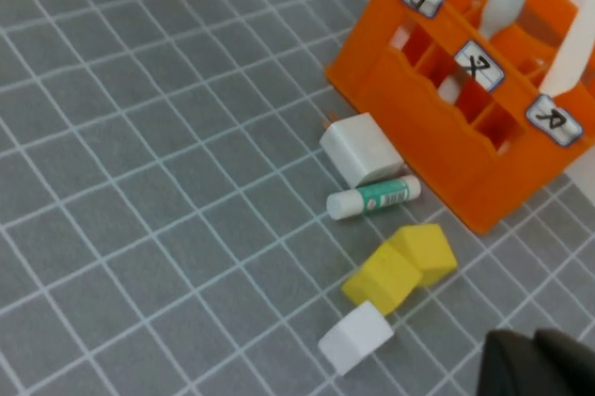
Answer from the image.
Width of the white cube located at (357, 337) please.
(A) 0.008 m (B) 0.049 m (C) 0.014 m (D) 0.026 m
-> D
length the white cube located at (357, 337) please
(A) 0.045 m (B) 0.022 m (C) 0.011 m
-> A
